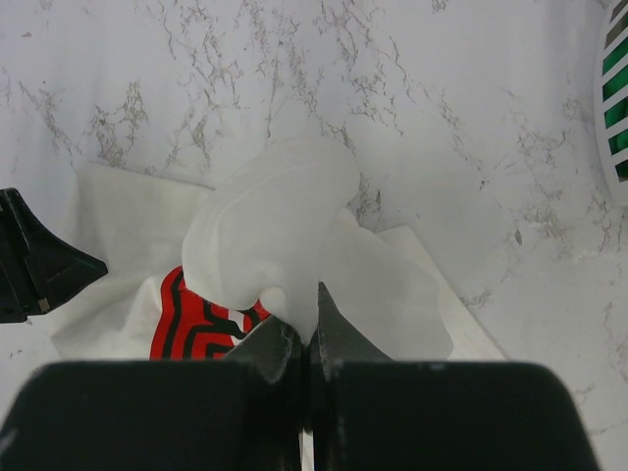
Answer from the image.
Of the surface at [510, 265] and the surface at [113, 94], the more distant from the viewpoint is the surface at [113, 94].
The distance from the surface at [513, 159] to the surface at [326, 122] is 17 cm.
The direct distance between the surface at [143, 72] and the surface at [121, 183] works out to 12 cm.
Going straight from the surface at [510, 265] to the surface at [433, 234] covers 7 cm.
